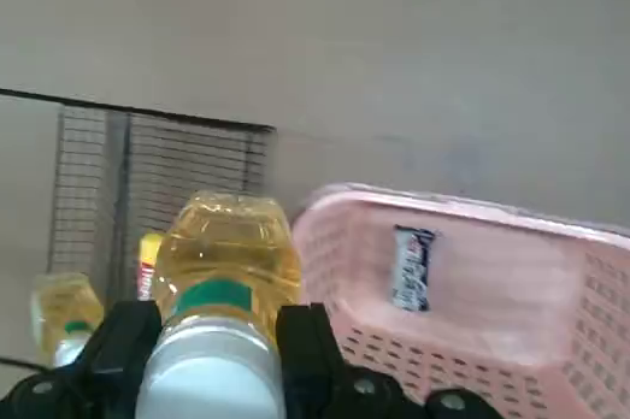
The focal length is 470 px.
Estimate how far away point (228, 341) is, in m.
0.113
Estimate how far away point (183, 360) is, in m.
0.108
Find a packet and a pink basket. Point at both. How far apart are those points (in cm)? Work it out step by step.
Packet: at (412, 269), depth ≈ 50.3 cm
Pink basket: at (489, 352), depth ≈ 49.5 cm
Gap across the image ≈ 11.9 cm
Depth gap = 50.3 - 49.5 = 0.8 cm
Total distance = √(gap across the image² + depth gap²) = √(11.9² + 0.8²) = 11.9 cm
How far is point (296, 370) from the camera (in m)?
0.108
